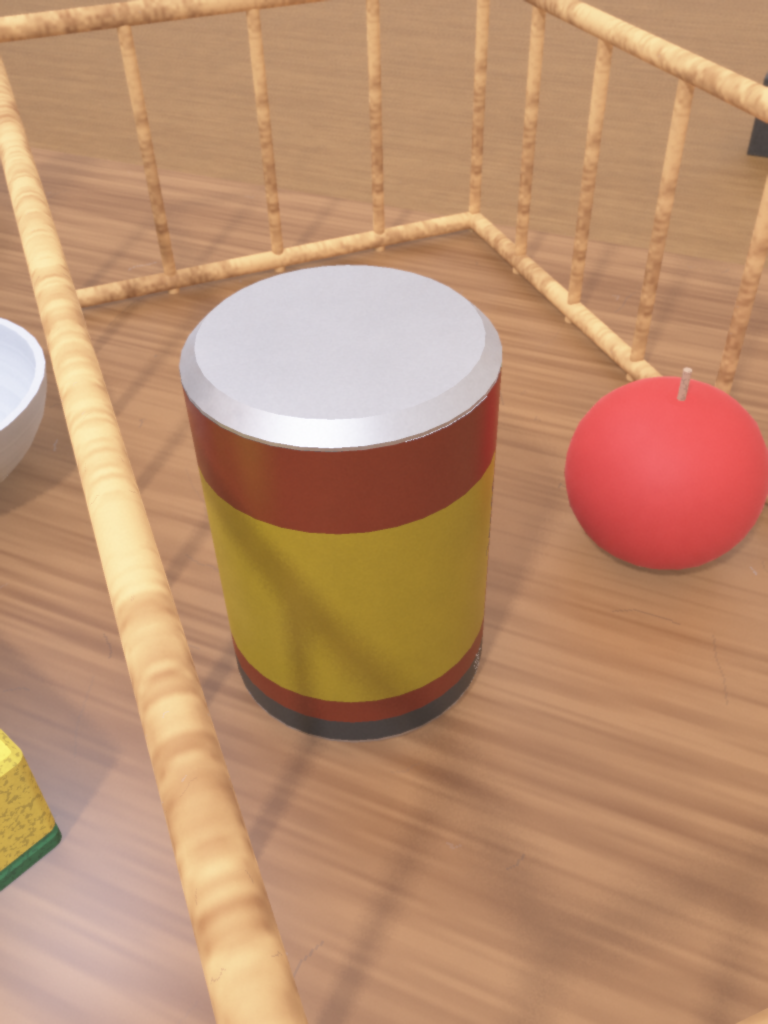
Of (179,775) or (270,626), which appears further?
(270,626)

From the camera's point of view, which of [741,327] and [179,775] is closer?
[179,775]

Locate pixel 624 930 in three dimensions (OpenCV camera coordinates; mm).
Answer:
(57, 99, 223)

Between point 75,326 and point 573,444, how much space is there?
16.4cm

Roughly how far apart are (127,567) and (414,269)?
1.174 feet

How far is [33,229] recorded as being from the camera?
0.223 meters

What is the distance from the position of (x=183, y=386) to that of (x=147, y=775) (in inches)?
4.41

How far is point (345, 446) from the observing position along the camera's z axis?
0.191 metres

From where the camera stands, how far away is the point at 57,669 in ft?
0.936

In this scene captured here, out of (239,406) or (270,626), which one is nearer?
(239,406)

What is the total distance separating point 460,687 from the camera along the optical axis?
0.871ft

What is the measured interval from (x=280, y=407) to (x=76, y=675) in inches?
5.26

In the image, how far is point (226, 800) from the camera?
11.1 centimetres

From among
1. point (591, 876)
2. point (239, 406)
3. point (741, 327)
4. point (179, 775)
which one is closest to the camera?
point (179, 775)

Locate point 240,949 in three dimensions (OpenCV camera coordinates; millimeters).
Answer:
(-15, 45, 97)

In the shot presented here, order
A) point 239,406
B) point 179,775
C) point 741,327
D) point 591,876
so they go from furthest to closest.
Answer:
1. point 741,327
2. point 591,876
3. point 239,406
4. point 179,775

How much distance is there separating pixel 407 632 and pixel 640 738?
3.11 inches

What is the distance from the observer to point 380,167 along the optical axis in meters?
0.455

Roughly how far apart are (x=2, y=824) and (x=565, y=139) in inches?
115.73

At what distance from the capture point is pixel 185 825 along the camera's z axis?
0.108 m

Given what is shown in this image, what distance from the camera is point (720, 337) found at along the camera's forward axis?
0.415m

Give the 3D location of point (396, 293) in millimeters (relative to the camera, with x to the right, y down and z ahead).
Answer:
(3, -53, 229)

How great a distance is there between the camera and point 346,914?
227mm
